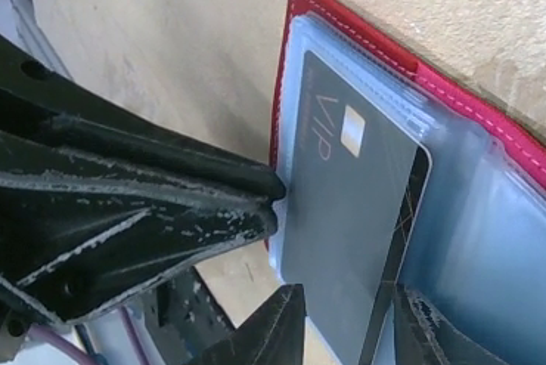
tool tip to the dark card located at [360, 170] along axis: 2.0 centimetres
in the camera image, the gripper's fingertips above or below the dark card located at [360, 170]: below
